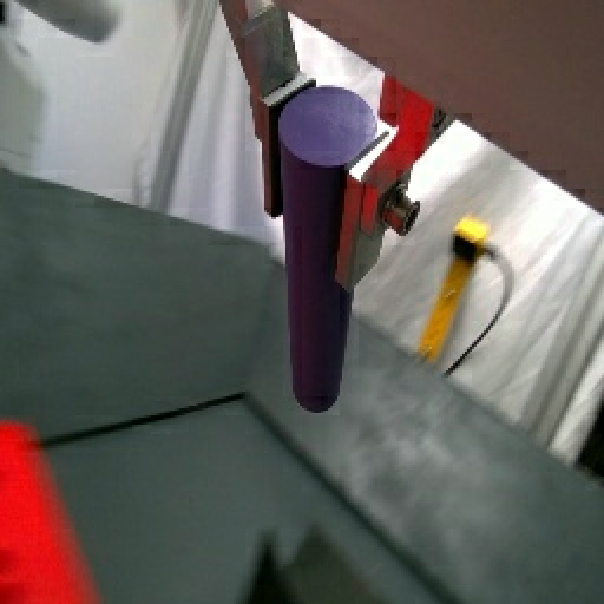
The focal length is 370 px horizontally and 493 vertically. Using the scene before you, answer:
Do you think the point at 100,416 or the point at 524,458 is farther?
the point at 524,458

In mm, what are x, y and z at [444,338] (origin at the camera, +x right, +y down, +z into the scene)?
(263, 45, 647)

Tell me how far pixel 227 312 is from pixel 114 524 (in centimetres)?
29.9

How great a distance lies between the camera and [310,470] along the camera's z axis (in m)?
0.508

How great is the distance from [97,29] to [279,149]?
0.556 metres

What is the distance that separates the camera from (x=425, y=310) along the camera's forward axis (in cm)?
66.2

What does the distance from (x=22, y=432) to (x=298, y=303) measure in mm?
255

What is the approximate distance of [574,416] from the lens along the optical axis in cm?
51.6

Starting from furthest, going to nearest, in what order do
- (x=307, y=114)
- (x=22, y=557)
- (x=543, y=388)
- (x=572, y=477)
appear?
(x=543, y=388) > (x=572, y=477) > (x=22, y=557) > (x=307, y=114)

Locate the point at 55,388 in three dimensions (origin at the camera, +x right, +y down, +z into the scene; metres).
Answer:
(-0.234, 0.061, 0.358)

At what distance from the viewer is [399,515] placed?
46.3cm

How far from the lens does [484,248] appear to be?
1.844ft

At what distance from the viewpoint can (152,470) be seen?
383 mm

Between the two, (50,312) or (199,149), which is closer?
(50,312)

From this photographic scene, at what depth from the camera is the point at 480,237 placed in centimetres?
55.8

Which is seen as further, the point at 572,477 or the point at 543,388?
the point at 543,388

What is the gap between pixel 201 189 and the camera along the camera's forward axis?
37.02 inches

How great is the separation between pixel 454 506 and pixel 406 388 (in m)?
0.135

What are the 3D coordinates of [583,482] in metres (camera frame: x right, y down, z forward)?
(0.362, 0.167, 0.458)

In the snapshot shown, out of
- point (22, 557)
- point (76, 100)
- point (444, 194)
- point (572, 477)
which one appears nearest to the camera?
point (22, 557)

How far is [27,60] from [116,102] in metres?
0.466

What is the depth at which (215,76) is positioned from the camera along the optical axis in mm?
927

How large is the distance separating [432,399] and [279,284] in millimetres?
298
